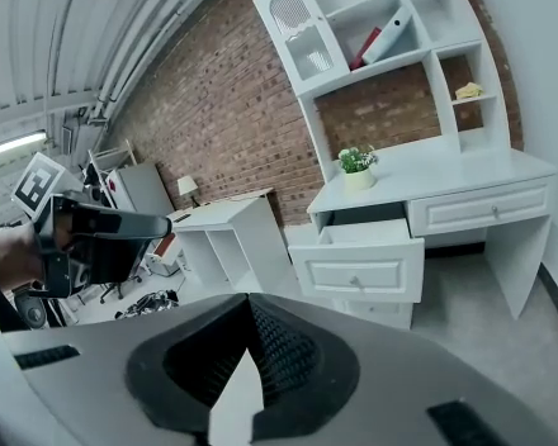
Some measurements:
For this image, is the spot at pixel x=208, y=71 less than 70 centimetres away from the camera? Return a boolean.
false
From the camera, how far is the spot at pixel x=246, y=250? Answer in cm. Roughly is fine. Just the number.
128
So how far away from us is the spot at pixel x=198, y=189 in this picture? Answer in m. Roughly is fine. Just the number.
2.03
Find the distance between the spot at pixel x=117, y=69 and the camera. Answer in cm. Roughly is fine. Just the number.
116
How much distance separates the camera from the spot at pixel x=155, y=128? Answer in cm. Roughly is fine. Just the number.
188
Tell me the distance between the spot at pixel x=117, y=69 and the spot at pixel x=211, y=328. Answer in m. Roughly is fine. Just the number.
2.54
